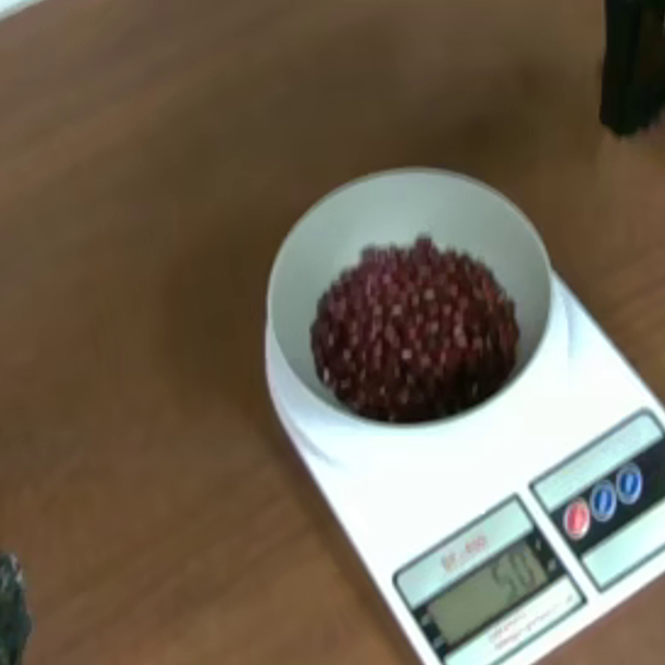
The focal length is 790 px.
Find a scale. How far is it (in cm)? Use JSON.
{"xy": [522, 507], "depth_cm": 35.5}
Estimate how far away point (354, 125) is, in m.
0.475
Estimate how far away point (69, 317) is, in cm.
43.8
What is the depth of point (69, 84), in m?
0.508
